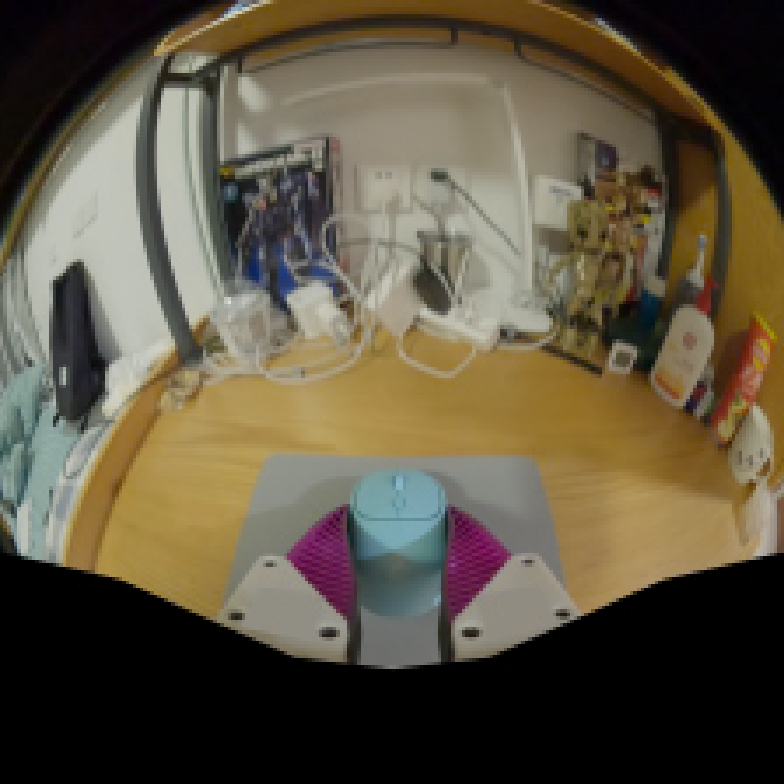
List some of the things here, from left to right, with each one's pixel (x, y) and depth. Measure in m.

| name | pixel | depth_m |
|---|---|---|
| clear plastic cup | [239, 316] | 0.368 |
| model kit box | [278, 201] | 0.373 |
| gray mouse pad | [292, 495] | 0.252 |
| white charger | [316, 313] | 0.426 |
| white power strip | [484, 330] | 0.386 |
| gold robot figurine | [596, 271] | 0.376 |

